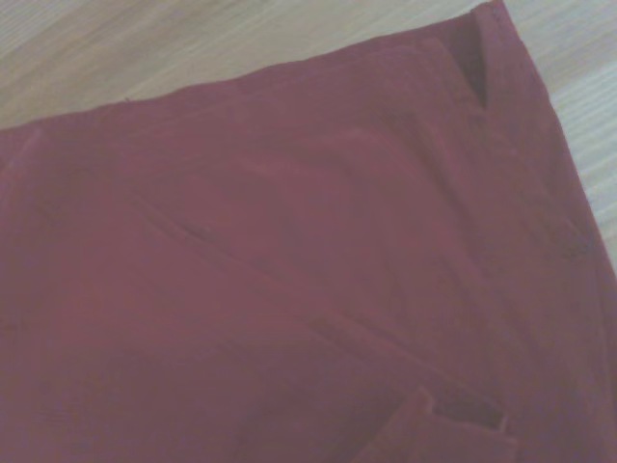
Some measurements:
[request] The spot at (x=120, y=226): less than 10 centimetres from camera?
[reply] no
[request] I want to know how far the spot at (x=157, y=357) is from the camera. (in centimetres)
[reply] 19.6
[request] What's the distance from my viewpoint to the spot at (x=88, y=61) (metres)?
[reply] 0.232
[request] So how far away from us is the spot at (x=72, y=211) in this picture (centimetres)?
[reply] 21.9
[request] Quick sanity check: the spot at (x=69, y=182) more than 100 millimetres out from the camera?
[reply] yes
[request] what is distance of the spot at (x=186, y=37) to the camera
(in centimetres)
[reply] 21.8
